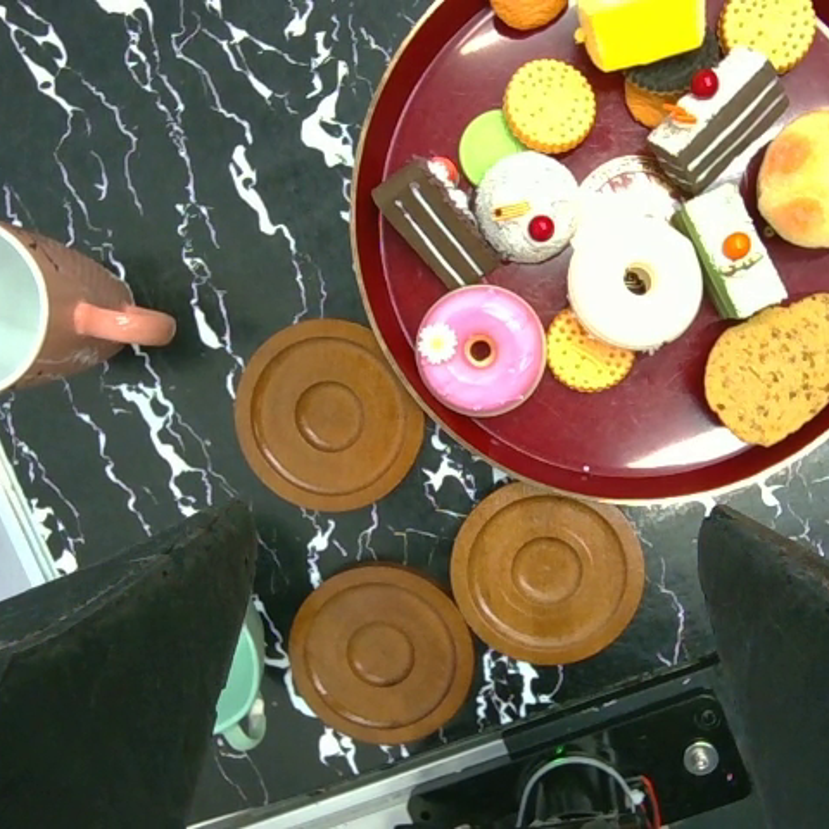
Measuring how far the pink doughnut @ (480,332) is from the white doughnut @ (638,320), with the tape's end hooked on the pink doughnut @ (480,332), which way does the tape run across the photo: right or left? right
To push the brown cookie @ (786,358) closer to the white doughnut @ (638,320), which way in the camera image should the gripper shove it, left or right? left
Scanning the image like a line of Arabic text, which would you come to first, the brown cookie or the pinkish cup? the brown cookie
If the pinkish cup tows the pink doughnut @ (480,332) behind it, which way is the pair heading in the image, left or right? left
